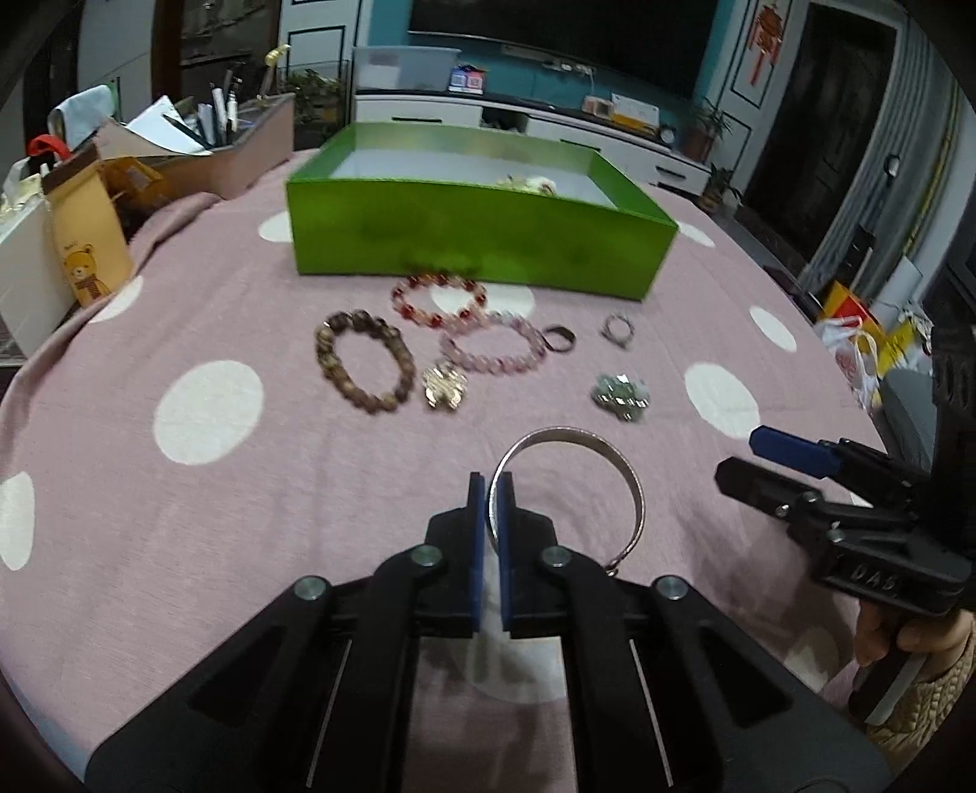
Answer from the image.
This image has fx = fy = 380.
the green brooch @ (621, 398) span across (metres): 0.022
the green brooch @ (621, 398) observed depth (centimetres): 20.0
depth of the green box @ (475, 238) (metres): 0.235
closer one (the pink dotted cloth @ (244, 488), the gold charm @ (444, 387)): pink dotted cloth
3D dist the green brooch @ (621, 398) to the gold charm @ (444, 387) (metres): 0.097
